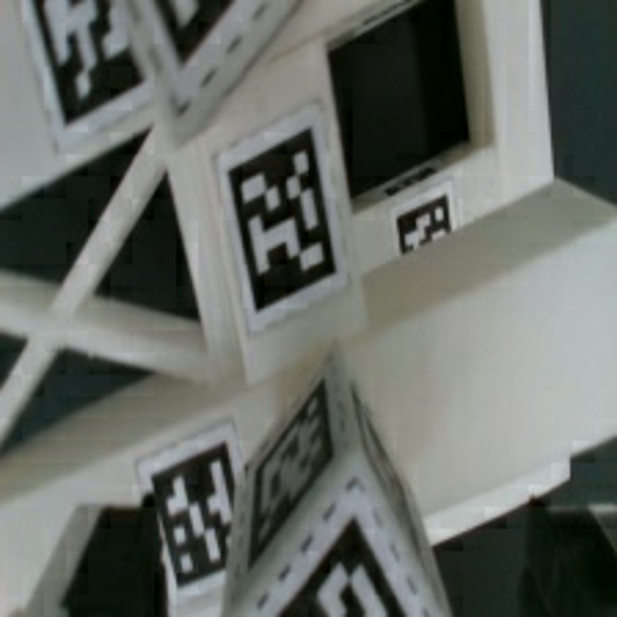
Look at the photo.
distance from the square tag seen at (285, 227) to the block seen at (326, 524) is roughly 0.04 metres
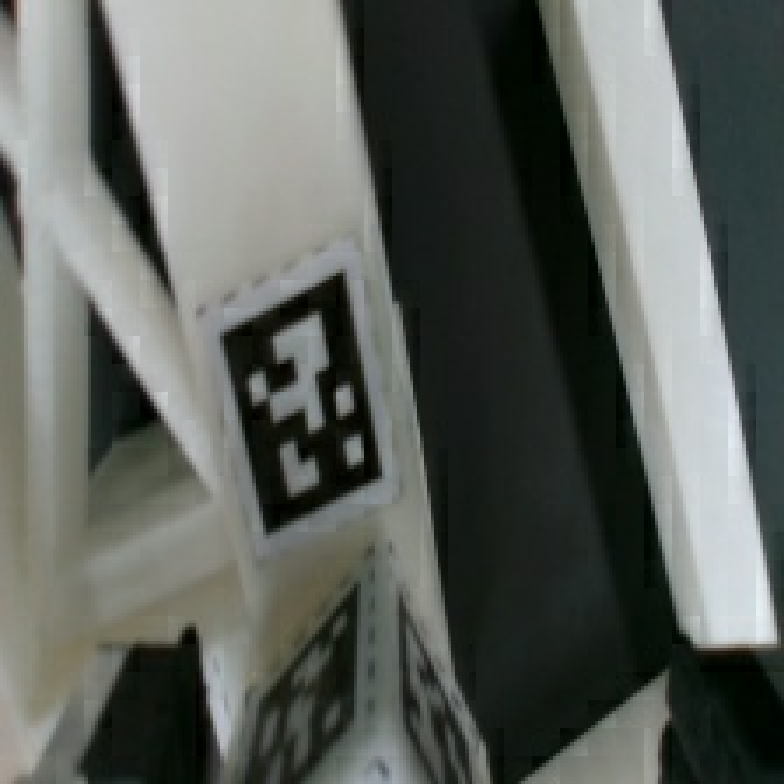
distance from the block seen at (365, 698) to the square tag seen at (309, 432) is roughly 0.03 metres
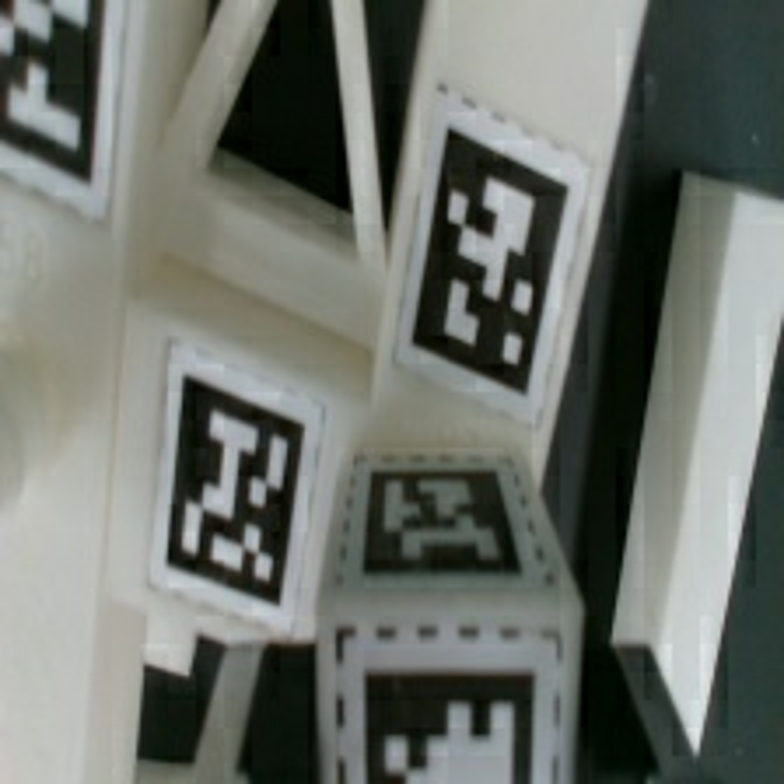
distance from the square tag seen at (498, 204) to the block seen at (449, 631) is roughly 0.04 metres
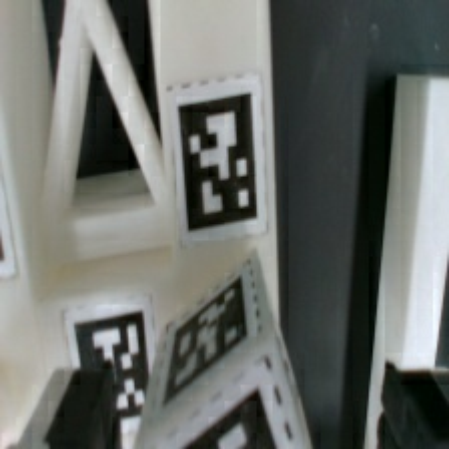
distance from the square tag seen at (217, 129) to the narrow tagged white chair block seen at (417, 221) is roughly 0.13 metres
